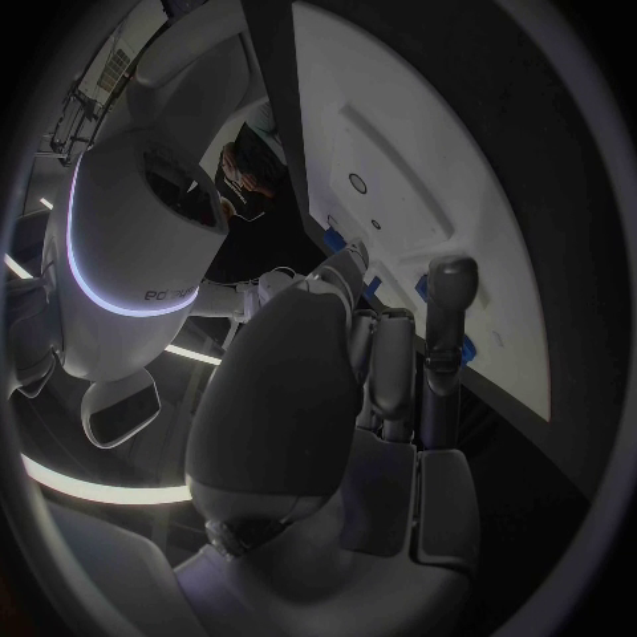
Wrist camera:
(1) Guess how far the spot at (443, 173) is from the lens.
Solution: 8.2 cm
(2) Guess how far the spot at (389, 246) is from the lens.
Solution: 20.6 cm
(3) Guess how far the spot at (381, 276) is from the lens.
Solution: 30.7 cm
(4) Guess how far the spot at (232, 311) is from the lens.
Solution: 59.1 cm
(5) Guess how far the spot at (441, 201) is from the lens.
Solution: 10.1 cm
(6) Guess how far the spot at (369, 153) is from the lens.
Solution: 11.2 cm
